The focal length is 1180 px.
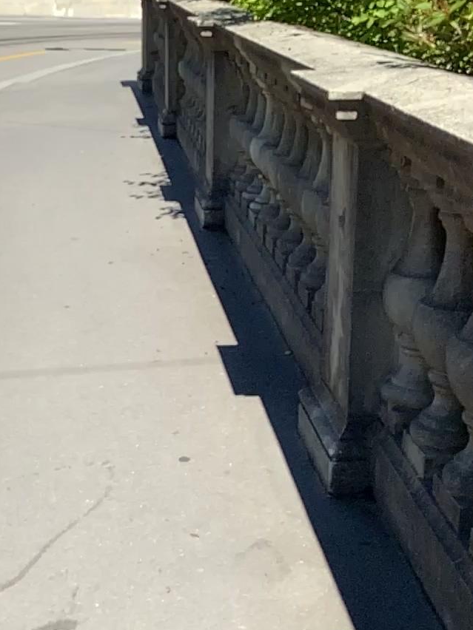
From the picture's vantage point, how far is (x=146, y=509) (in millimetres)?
3014

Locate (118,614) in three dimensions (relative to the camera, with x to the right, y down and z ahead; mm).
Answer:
(-255, 646, 2533)

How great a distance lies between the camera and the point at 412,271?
2923 millimetres

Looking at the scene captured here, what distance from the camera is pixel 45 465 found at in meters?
3.26

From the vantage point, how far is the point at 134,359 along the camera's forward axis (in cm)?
412

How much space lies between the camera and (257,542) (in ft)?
9.36

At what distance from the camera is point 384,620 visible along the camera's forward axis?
2523 mm

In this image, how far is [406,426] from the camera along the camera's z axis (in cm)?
293

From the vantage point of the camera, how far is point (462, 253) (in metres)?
2.65

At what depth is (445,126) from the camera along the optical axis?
7.21 ft
